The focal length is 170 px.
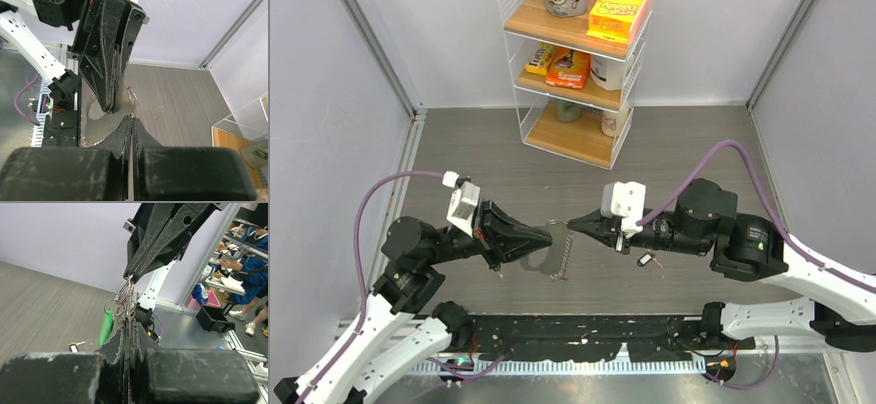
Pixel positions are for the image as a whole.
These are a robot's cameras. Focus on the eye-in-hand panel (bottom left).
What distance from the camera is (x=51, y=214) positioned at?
27.44 inches

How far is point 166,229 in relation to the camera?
6.11 inches

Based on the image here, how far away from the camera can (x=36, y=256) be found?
810mm

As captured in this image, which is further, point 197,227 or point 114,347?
point 197,227

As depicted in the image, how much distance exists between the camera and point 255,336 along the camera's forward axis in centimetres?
242.1

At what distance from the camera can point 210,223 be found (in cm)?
68.6

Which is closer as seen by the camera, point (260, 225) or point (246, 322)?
point (260, 225)

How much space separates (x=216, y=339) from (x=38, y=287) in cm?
86.0

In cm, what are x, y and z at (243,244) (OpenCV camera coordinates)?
(55.1, -30.0, 82.4)

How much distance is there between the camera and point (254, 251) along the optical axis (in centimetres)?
79.0

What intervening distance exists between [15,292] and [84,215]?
16.82 inches

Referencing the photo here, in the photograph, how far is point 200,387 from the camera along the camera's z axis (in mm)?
30

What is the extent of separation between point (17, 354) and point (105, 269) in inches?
20.51

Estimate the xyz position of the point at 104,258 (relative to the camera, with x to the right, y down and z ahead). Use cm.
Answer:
(-14.8, -22.6, 80.0)

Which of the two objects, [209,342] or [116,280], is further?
[116,280]

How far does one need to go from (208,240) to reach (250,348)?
204.1cm

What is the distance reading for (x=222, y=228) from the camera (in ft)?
2.235
